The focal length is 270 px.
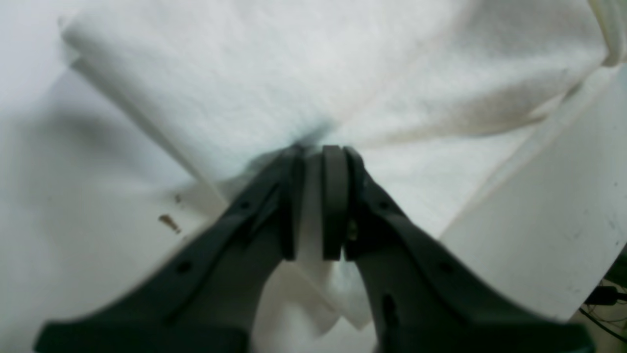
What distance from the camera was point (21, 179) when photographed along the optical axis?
0.108m

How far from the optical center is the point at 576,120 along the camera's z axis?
5.34 inches

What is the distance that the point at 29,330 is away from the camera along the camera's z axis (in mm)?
120

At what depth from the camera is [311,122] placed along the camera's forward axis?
0.114 m

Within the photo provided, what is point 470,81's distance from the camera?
0.430 ft

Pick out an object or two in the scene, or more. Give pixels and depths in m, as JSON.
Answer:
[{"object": "small brown fleck", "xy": [169, 223], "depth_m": 0.117}, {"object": "t-shirt", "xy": [318, 74], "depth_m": 0.114}]

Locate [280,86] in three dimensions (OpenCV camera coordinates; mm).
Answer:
(-16, -38, 110)

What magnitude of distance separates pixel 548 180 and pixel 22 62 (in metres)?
0.244

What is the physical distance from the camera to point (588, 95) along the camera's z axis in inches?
5.29

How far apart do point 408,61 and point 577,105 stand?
0.302 feet

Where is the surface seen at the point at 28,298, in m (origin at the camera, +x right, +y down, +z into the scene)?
(-0.131, 0.054, 0.117)

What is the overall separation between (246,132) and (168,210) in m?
0.049

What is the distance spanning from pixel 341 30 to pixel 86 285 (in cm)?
16.2

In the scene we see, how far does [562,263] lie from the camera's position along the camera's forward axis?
0.144 meters

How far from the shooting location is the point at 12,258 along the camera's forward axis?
0.113 meters

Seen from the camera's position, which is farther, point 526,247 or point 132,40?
point 526,247
